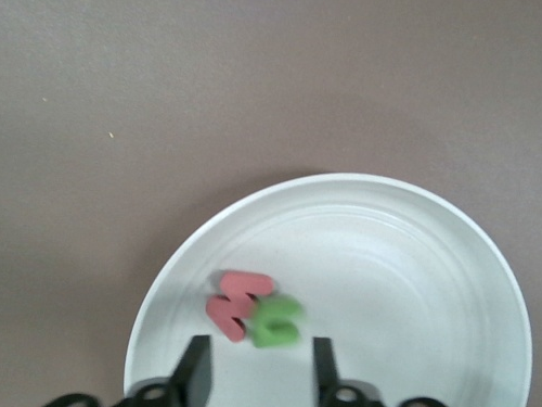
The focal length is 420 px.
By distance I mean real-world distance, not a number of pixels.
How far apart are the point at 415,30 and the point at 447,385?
0.187m

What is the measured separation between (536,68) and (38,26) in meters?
0.248

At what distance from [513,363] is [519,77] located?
149mm

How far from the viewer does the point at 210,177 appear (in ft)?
0.684

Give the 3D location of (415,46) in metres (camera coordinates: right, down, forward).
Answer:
(0.074, -0.080, 0.210)

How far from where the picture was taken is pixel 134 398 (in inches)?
4.58

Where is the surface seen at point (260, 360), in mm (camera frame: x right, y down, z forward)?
(-5, 80, 213)

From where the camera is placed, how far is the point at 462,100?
8.41 inches

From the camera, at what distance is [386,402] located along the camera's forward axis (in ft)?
0.721

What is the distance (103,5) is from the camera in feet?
0.652

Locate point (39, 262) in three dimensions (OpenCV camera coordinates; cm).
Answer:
(-11.2, 2.8, 20.7)

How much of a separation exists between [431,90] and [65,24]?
0.591 feet

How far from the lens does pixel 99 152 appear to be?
8.03 inches

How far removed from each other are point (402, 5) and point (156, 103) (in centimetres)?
13.1

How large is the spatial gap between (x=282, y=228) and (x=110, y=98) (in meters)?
0.103

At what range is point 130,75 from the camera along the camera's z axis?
0.202m

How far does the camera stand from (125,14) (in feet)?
0.655

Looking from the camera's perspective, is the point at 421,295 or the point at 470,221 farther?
the point at 421,295

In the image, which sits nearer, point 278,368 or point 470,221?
point 470,221

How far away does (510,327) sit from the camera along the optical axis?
0.672ft
